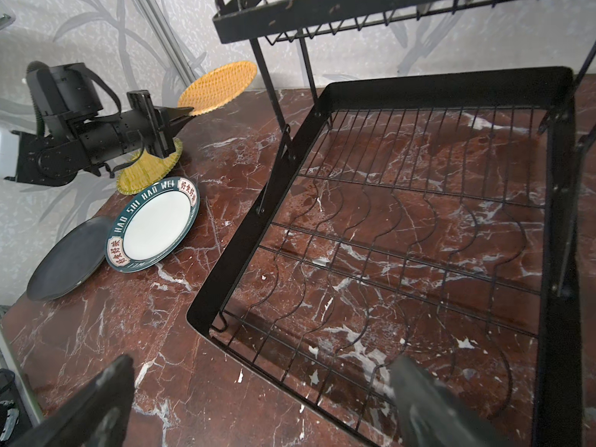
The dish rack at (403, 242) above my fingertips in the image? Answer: yes
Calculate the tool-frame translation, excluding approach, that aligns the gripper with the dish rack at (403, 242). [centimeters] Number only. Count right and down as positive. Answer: 17.0, 7.5
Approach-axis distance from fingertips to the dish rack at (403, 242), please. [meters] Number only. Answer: 0.206
